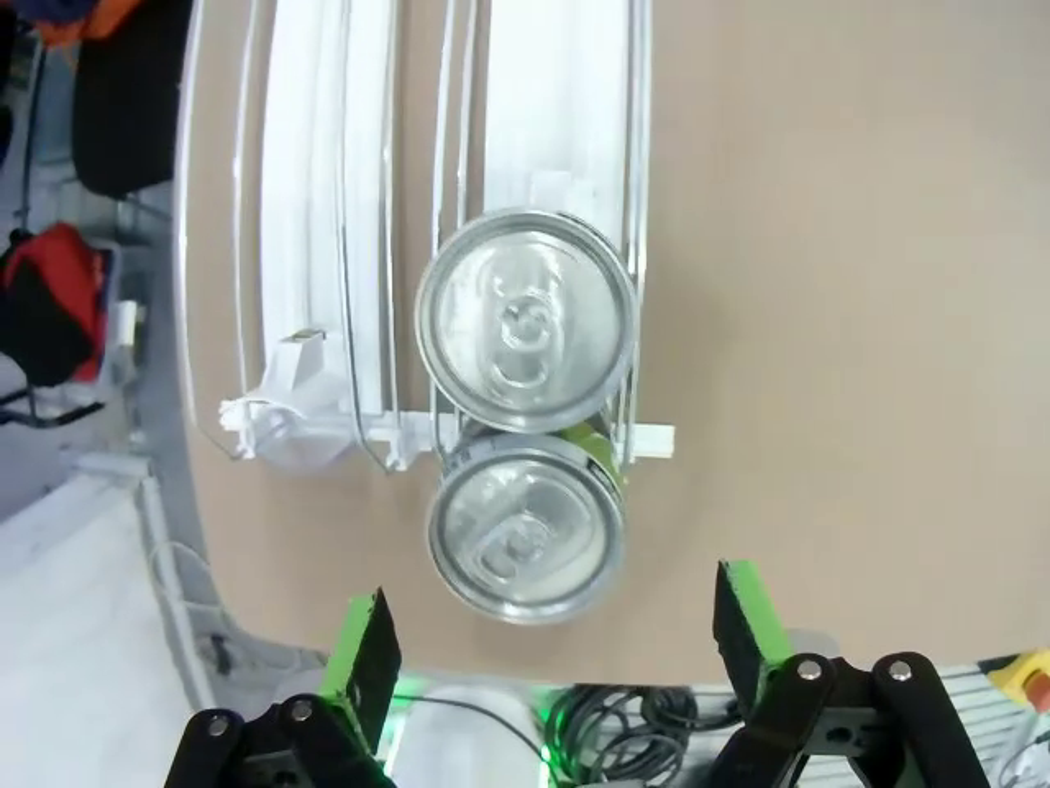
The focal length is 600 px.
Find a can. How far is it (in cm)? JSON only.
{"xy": [527, 304], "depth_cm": 14.2}
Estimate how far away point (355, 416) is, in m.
0.299
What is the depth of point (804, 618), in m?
0.329
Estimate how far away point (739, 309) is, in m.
0.282
